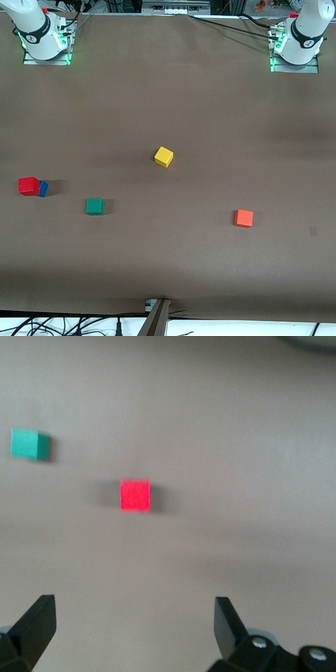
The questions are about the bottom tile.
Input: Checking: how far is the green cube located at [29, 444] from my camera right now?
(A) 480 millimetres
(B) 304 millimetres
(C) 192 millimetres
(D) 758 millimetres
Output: (A) 480 millimetres
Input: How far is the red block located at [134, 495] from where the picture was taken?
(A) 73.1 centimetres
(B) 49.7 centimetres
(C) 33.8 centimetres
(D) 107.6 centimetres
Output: (B) 49.7 centimetres
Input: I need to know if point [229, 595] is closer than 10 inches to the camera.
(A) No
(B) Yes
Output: (A) No
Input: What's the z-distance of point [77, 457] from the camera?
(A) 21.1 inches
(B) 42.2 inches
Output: (A) 21.1 inches
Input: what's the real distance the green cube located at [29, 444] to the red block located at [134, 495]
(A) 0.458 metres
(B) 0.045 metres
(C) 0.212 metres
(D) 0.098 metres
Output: (C) 0.212 metres
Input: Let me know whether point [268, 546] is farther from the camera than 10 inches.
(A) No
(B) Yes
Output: (B) Yes
